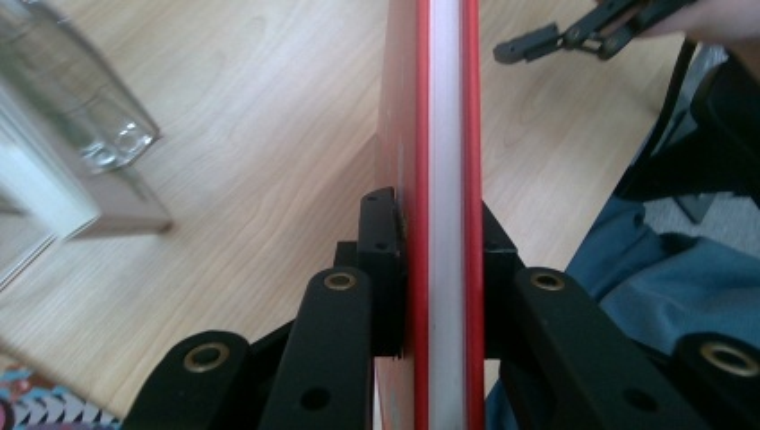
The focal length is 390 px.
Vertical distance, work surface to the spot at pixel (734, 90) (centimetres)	6.1
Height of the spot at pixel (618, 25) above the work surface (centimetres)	12.9
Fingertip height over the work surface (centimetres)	20.1
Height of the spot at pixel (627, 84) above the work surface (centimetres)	0.0
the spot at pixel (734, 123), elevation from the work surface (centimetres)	6.5
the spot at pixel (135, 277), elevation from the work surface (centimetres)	0.0
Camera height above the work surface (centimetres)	30.4
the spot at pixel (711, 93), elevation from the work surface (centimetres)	5.0
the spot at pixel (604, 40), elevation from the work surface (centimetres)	12.5
